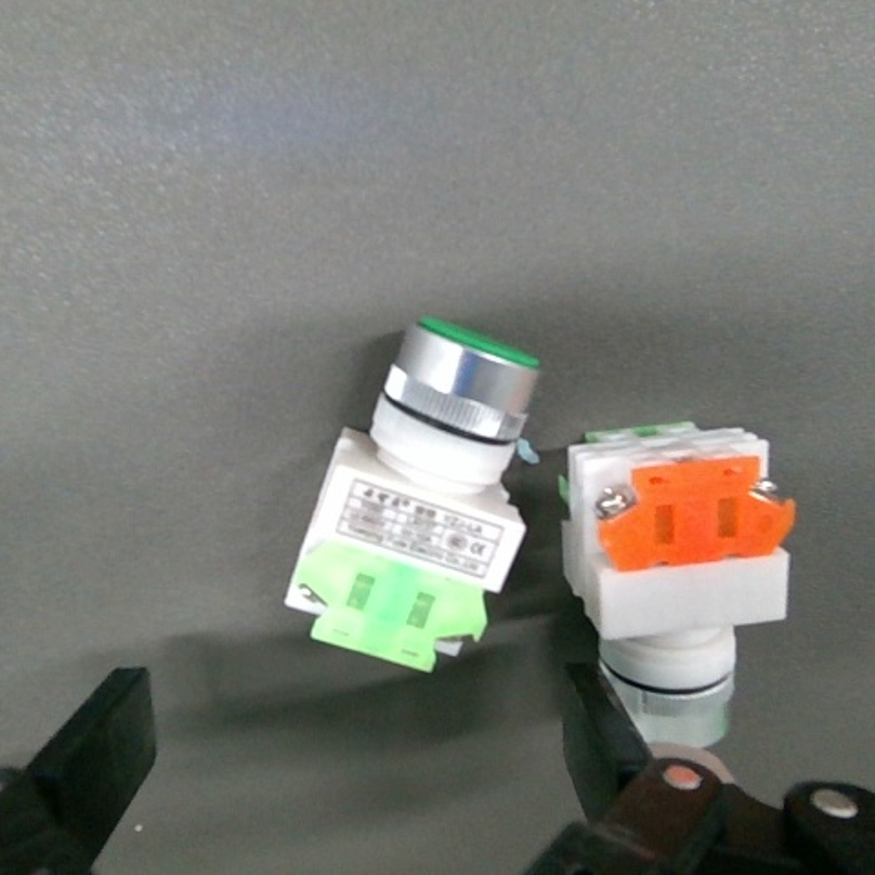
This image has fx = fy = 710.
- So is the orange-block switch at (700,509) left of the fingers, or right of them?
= right
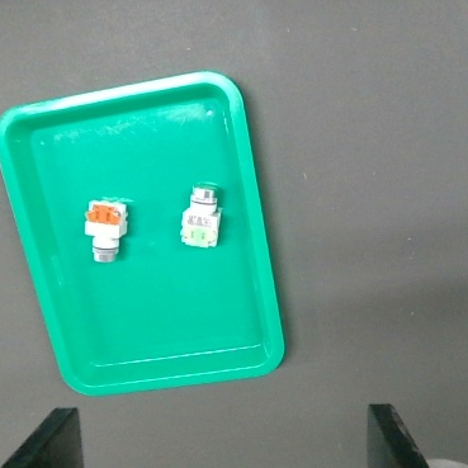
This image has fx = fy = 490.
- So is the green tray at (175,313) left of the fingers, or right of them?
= left
